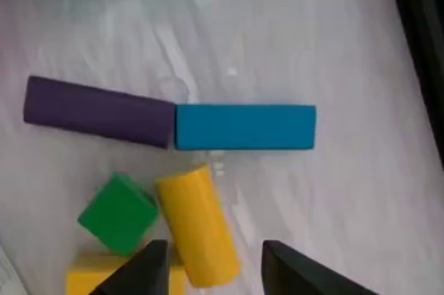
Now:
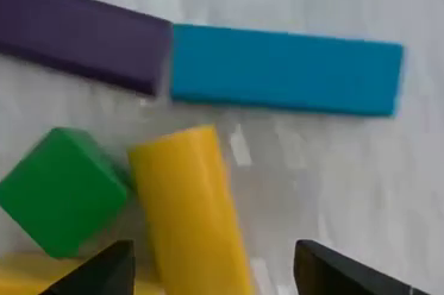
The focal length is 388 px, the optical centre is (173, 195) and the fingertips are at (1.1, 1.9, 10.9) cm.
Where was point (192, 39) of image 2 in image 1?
[189, 113]
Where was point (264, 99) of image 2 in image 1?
[235, 146]
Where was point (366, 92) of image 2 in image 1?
[295, 136]
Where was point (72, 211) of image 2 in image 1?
[127, 226]
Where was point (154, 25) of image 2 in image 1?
[165, 107]
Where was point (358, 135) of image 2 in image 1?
[295, 158]
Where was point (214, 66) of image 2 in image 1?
[203, 128]
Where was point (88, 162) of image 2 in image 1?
[136, 196]
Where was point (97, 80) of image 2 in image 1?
[130, 141]
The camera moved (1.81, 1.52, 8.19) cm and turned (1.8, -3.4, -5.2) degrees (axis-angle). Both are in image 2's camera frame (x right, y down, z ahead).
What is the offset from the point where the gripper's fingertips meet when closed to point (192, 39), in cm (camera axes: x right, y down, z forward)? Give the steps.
Same point in image 1: (189, 113)
Lens distortion: small
Without the rotation = (189, 113) rotated by (-1.8, 3.4, 5.2) degrees = (219, 128)
Shift in y = 128 - 39 = 89 px
Pixels from centre = 128 - 195 = -67 px
Depth = (focal length · move down - pixels from centre · move ahead) / shift = (388 · 1.52 - (-67) · 8.19) / 89 = (589.76 - (-548.73)) / 89 = 1138.49 / 89 = 12.8 cm
Right of the camera = (x - centre x) · depth / focal length = (192 - 173) · 12.8 / 388 = 0.6 cm
Down from the camera = (y - centre y) · depth / focal length = (39 - 195) · 12.8 / 388 = -5.1 cm
From the fingertips = (right, down, depth) - fingertips = (0.6, -5.1, 12.8) - (1.1, 1.9, 10.9) = (-0.5, -7.0, 1.9) cm
Would the fingertips close on that exact spot? no
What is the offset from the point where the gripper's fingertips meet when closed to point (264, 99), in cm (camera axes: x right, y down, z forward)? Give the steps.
Same point in image 1: (235, 146)
Lens distortion: small
Without the rotation = (235, 146) rotated by (-1.8, 3.4, 5.2) degrees = (262, 165)
Shift in y = 165 - 99 = 66 px
Pixels from centre = 165 - 195 = -30 px
Depth = (focal length · move down - pixels from centre · move ahead) / shift = (388 · 1.52 - (-30) · 8.19) / 66 = (589.76 - (-245.7)) / 66 = 835.46 / 66 = 12.7 cm
Right of the camera = (x - centre x) · depth / focal length = (264 - 173) · 12.7 / 388 = 3.0 cm
Down from the camera = (y - centre y) · depth / focal length = (99 - 195) · 12.7 / 388 = -3.1 cm
From the fingertips = (right, down, depth) - fingertips = (3.0, -3.1, 12.7) - (1.1, 1.9, 10.9) = (1.9, -5.0, 1.8) cm
Would the fingertips close on that exact spot? no
